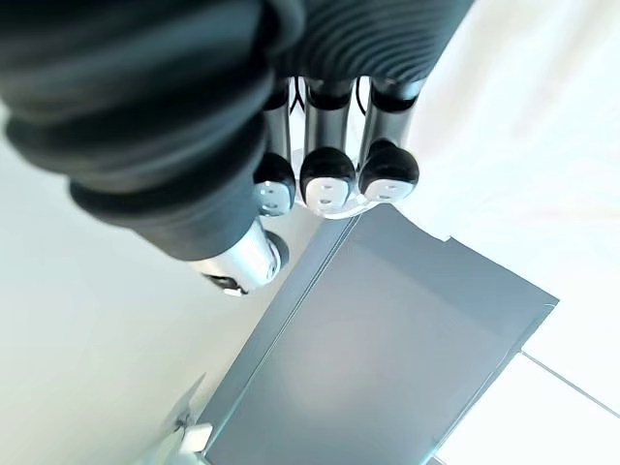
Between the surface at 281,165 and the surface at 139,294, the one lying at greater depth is the surface at 139,294.
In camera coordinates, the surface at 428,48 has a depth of 5.9 cm.
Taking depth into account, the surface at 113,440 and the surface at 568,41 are 130.8 cm apart.
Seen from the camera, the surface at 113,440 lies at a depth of 93.0 cm.
